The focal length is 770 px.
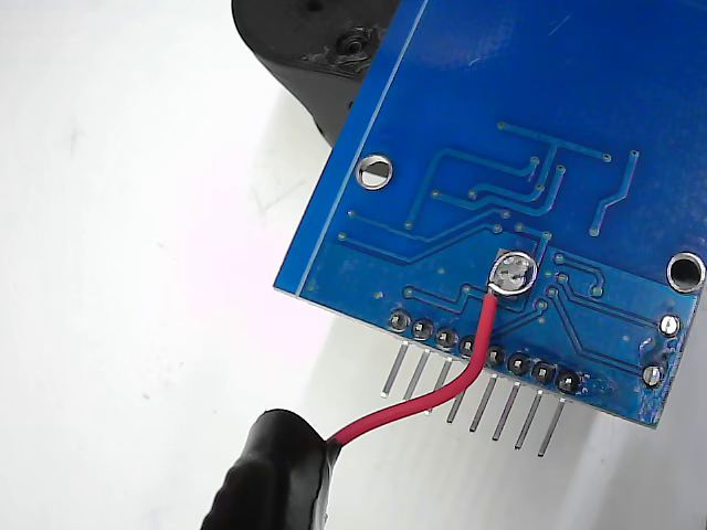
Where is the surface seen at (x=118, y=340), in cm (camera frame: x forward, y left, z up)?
(27.3, 9.7, -2.8)

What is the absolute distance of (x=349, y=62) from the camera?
18.9 cm

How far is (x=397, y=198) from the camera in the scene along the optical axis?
0.560 feet

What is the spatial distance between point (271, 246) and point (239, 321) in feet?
0.094

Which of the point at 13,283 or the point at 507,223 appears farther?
the point at 13,283

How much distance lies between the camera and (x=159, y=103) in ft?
0.981

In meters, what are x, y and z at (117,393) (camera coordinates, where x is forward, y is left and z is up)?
(0.267, 0.096, -0.047)

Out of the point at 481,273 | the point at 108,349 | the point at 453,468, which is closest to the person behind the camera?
the point at 481,273

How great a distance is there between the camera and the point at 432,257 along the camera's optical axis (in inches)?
6.51

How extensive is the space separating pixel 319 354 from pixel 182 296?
2.31 inches

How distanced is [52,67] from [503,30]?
0.245 meters

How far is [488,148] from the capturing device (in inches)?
6.62

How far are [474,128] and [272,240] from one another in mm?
114

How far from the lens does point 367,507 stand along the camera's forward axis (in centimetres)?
23.0

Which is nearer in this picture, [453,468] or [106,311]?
[453,468]

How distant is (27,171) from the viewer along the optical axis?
0.313 meters

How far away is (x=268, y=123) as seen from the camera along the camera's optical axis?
28.1 centimetres

